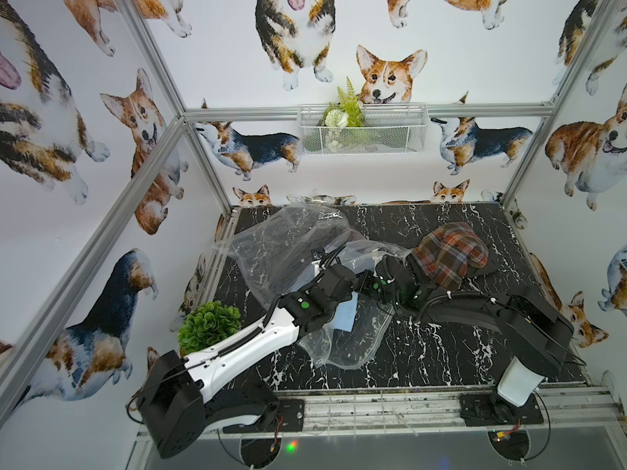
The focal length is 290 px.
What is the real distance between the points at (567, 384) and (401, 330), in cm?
47.6
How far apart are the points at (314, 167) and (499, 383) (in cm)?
90.8
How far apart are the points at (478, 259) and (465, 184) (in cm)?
38.0
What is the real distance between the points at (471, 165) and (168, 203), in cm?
105.6
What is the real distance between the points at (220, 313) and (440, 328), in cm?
63.4
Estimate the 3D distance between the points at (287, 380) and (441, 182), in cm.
91.7
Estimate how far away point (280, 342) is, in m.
0.520
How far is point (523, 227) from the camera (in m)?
1.177
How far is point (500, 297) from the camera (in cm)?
52.8
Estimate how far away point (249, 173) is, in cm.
114.7
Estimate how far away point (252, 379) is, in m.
0.814
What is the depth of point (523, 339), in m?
0.460
